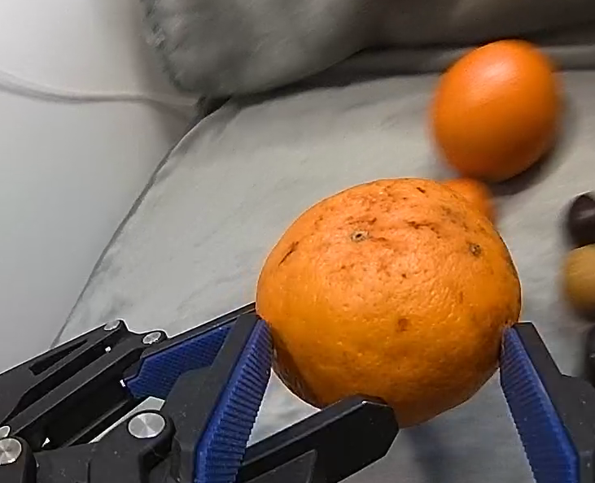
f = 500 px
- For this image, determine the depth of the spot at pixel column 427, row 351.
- about 0.107m
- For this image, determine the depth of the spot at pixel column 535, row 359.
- about 0.094m
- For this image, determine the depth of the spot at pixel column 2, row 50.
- about 0.363m
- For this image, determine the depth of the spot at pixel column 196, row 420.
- about 0.083m
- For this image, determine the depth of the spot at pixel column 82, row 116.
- about 0.431m
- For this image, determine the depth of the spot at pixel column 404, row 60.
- about 0.335m
